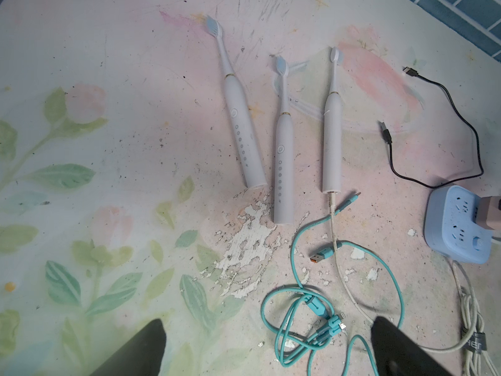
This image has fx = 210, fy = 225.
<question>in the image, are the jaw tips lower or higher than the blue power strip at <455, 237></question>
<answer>Lower</answer>
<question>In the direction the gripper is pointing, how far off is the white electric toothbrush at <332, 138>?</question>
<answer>22.6 centimetres</answer>
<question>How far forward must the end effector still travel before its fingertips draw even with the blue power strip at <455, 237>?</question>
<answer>18.2 centimetres</answer>
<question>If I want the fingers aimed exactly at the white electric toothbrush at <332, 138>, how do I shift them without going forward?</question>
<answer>Right: 8.7 centimetres; up: 3.0 centimetres</answer>
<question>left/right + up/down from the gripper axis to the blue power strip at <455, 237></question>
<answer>Right: 26.6 centimetres; down: 8.8 centimetres</answer>
